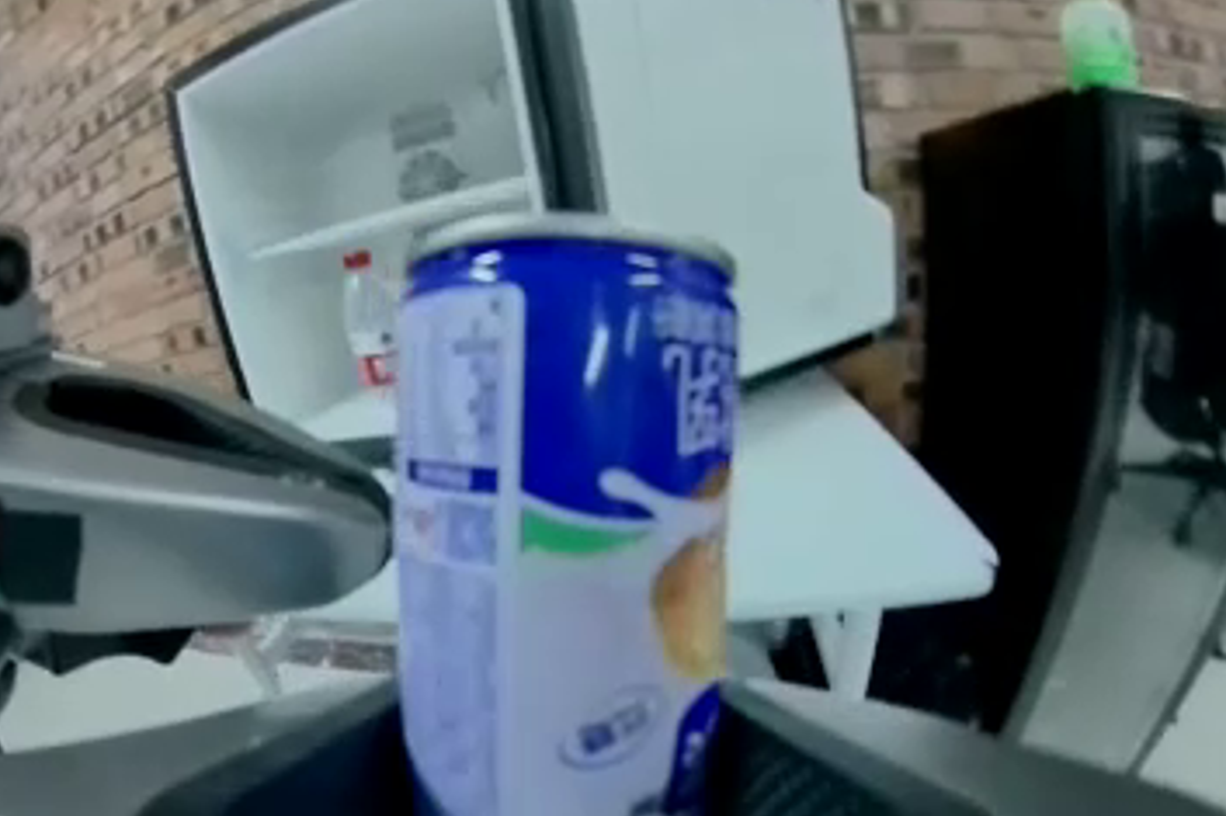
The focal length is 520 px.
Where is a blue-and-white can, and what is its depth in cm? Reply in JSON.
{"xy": [564, 612], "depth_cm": 6.2}
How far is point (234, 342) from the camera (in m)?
0.528
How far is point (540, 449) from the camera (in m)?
0.061
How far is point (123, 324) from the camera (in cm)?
103.3
